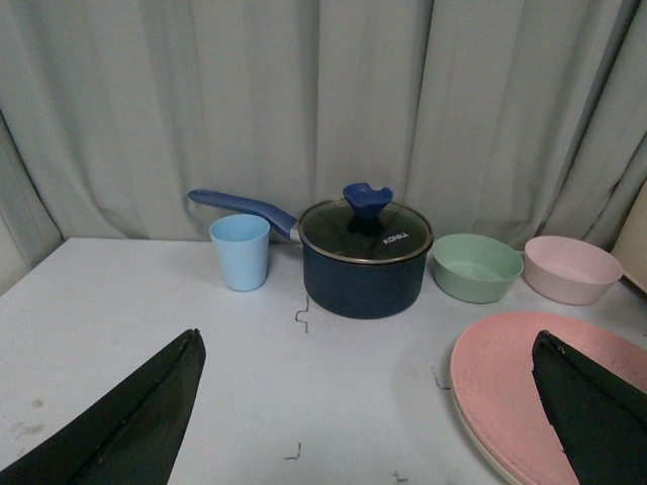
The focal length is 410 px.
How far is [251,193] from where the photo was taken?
577 millimetres

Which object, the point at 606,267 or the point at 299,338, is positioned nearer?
the point at 299,338

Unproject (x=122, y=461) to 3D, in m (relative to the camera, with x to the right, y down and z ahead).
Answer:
(-0.034, 0.036, 0.068)

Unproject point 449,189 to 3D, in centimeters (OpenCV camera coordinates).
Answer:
(17.8, -8.3, 56.9)

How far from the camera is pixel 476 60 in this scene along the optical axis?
18.35 inches

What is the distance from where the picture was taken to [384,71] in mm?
478

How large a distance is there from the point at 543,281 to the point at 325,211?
12.11 inches

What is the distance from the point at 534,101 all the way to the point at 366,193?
0.250 meters

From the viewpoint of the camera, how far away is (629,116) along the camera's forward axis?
50.0 cm

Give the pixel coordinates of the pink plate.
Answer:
(526, 383)

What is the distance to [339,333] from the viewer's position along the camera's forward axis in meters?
0.476

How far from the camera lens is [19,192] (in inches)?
21.95

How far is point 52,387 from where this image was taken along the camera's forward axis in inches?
15.83

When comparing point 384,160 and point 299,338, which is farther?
point 384,160

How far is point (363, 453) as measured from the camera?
343mm

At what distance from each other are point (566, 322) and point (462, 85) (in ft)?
0.992

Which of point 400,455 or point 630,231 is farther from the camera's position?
point 630,231

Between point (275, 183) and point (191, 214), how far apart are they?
143mm
